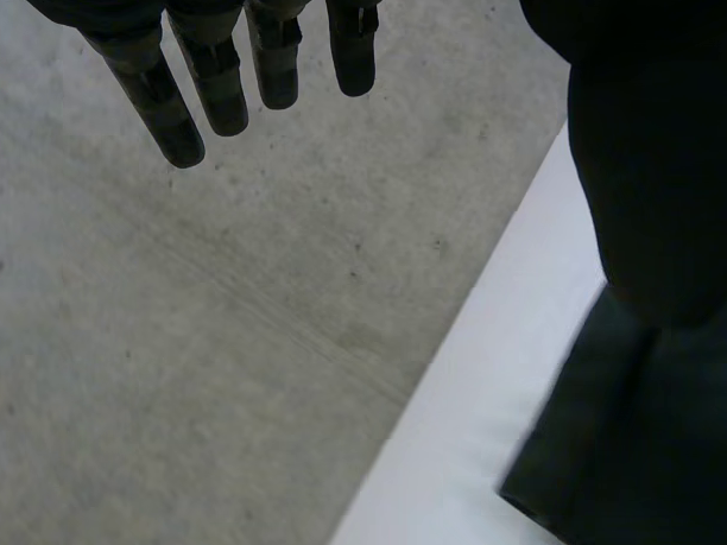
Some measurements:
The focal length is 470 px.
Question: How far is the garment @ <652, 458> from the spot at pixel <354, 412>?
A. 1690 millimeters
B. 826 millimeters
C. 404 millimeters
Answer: C

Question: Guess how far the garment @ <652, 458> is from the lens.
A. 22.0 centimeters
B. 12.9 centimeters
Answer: A

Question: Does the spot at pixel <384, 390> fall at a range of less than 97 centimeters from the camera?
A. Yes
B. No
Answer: A

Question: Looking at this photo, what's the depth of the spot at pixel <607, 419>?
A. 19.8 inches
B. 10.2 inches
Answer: B

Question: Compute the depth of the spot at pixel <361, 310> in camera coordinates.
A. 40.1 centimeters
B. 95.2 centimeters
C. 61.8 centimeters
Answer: C

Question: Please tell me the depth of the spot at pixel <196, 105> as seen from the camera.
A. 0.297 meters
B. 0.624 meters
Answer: B

